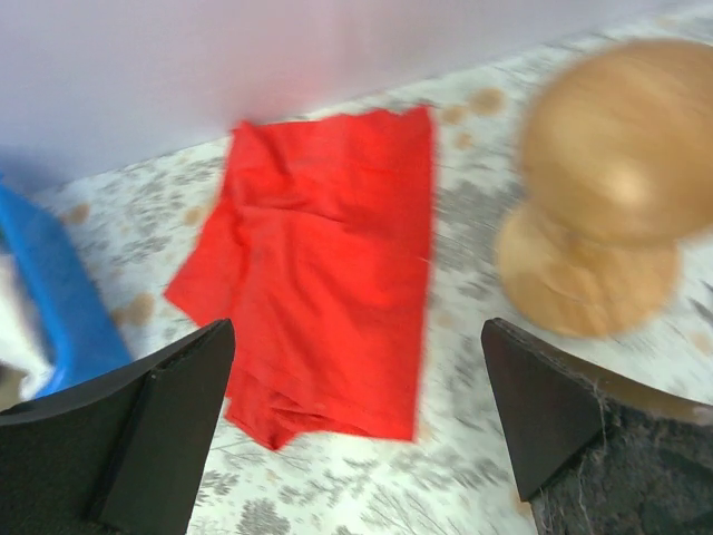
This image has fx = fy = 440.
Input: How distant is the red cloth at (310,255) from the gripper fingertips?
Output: 329 millimeters
